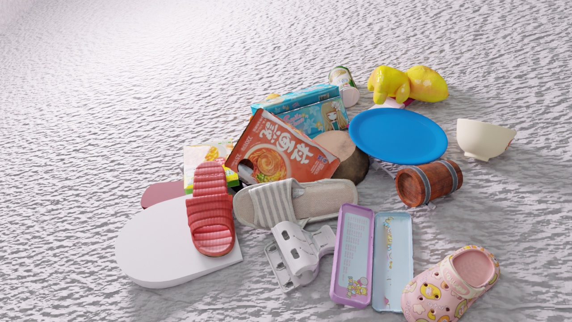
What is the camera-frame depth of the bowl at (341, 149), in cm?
96.9
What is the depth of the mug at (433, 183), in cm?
84.9
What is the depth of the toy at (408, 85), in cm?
106.6
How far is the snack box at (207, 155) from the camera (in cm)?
104.1
